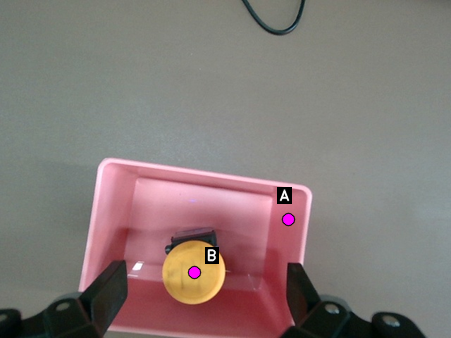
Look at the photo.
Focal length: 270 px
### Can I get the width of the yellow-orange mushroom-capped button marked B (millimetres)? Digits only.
39

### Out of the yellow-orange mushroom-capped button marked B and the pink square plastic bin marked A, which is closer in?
yellow-orange mushroom-capped button

